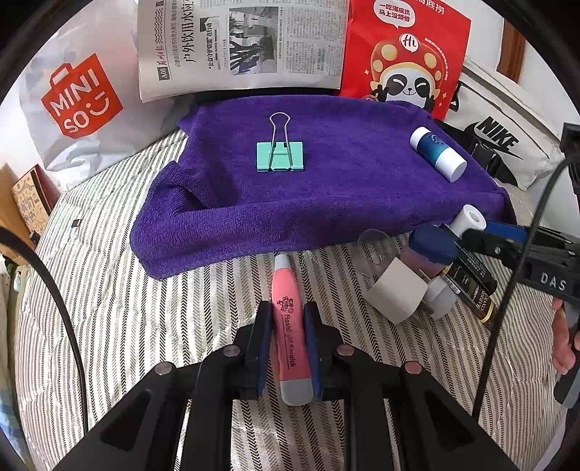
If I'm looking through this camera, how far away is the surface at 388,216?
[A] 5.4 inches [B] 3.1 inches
A
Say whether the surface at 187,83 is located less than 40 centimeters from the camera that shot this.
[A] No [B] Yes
B
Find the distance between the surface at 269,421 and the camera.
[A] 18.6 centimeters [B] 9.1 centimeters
B
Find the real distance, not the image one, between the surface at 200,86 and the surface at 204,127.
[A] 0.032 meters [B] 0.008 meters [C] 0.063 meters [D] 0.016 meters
C
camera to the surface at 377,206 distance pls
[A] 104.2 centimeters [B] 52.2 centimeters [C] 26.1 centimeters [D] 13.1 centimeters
D
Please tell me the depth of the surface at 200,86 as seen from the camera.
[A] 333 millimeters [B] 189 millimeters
B
